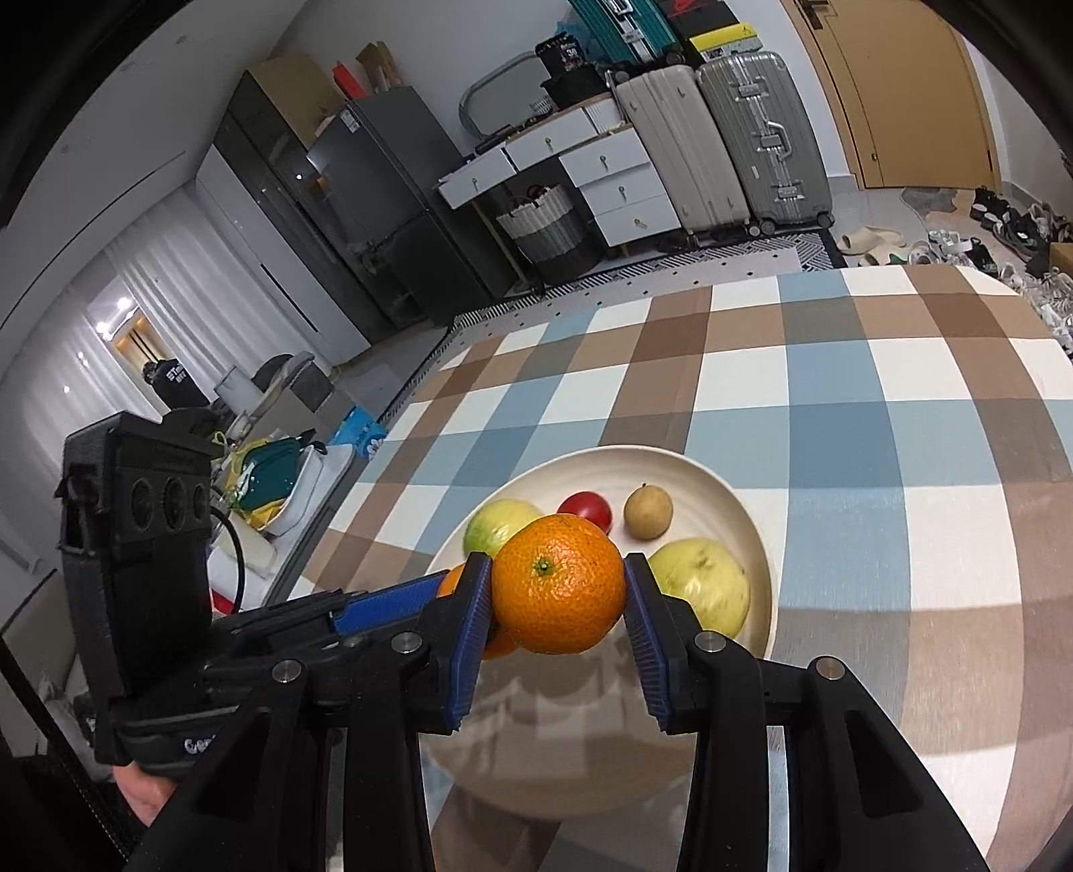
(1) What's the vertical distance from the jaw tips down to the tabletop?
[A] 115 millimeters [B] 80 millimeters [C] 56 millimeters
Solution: B
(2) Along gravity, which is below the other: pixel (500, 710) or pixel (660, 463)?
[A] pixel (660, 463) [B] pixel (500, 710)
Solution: B
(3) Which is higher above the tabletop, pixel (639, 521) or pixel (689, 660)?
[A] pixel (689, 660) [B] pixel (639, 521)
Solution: A
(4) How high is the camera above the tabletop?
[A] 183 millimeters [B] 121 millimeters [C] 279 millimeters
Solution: A
